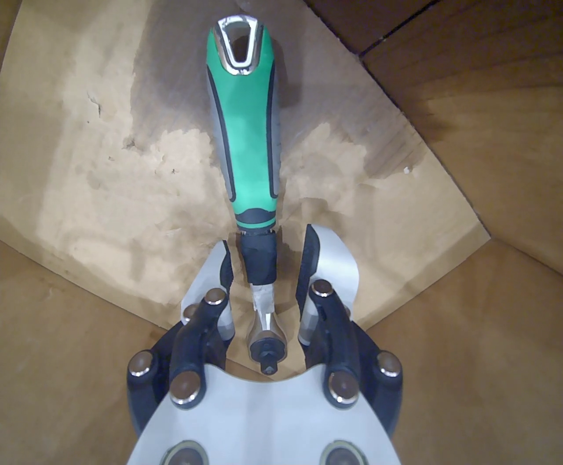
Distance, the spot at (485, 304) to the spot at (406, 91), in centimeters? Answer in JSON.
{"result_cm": 13.0}
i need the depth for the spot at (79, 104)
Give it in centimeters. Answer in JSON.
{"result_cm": 9.7}
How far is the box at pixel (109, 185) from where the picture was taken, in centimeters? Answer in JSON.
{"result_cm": 11.7}
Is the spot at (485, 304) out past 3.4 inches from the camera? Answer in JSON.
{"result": true}
